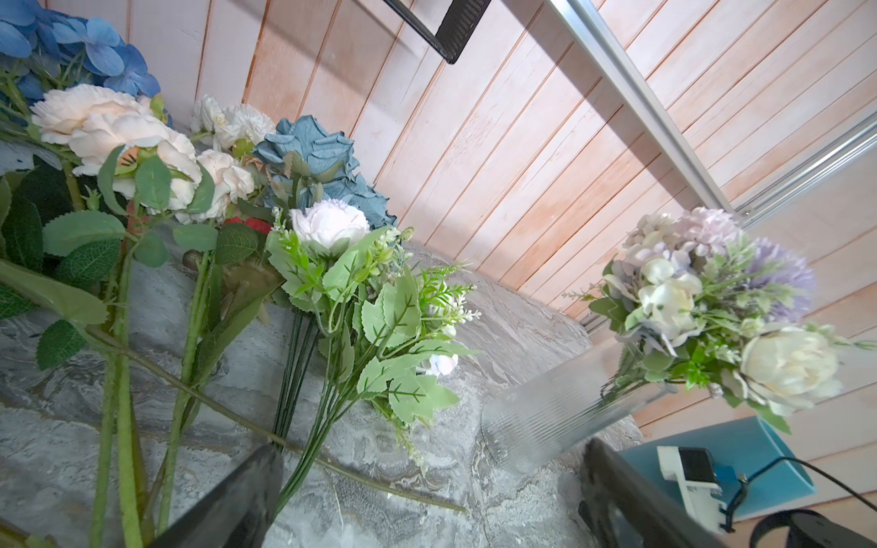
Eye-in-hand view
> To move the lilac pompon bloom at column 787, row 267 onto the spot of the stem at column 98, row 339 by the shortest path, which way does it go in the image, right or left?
Left.
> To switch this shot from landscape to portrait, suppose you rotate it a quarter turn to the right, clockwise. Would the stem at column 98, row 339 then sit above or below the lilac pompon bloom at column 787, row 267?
Above.
